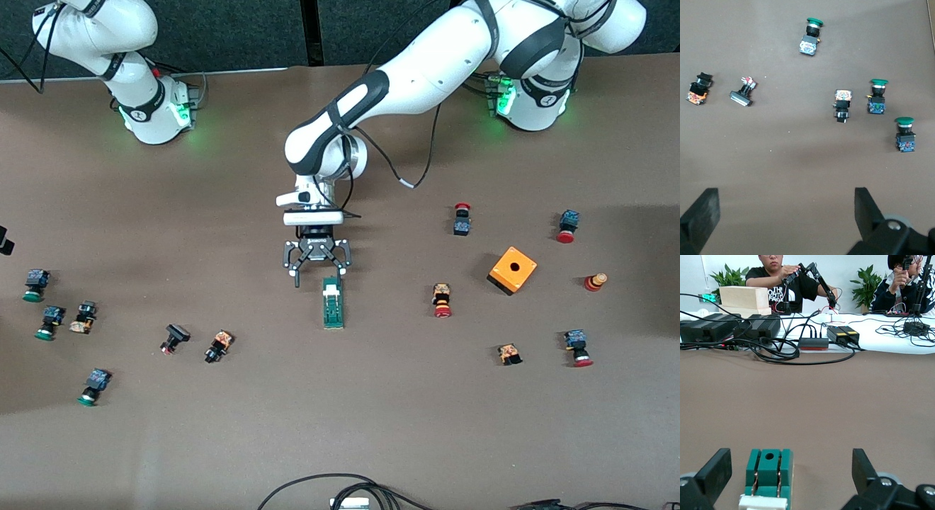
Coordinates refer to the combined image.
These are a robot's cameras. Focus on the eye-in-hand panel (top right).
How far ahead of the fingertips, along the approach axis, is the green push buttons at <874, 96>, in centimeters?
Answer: roughly 37.9cm
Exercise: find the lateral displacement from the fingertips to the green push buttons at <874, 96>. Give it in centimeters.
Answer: right 18.1cm
